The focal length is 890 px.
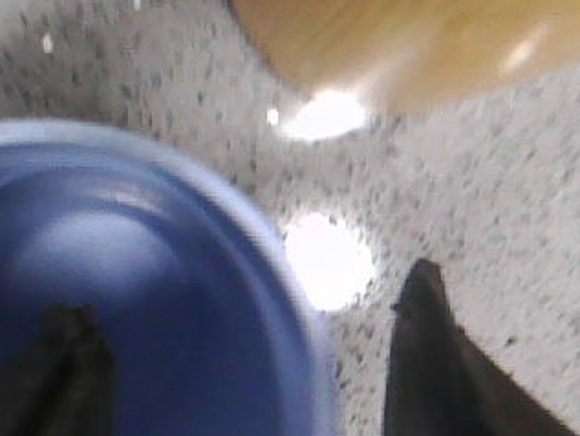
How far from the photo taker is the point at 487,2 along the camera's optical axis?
106mm

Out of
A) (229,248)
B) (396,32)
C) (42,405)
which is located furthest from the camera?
(229,248)

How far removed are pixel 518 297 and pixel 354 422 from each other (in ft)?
0.174

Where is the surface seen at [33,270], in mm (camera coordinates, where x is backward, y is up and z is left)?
(-205, -12, 59)

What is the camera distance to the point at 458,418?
9.9cm

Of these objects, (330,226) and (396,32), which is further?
(330,226)

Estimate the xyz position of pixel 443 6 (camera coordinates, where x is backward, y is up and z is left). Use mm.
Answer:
(-113, 27, -19)

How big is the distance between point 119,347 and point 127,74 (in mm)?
66

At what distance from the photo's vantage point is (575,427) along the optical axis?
237 mm

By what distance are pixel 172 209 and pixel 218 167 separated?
0.029 m

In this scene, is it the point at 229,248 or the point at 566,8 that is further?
the point at 229,248

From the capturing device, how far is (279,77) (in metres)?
0.224

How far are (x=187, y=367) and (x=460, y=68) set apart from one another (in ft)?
0.331

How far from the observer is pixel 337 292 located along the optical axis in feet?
0.748

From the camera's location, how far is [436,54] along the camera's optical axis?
0.134 meters

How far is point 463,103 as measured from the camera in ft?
0.760

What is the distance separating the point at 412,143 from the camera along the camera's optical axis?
23.0cm

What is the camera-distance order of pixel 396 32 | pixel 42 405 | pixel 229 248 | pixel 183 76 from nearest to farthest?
pixel 42 405, pixel 396 32, pixel 229 248, pixel 183 76

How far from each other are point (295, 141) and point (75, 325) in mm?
120

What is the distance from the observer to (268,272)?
0.149 metres

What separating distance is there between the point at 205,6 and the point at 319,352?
0.369ft

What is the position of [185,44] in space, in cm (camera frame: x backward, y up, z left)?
(-22.0, 4.3, 2.6)

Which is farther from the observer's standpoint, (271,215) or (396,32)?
(271,215)
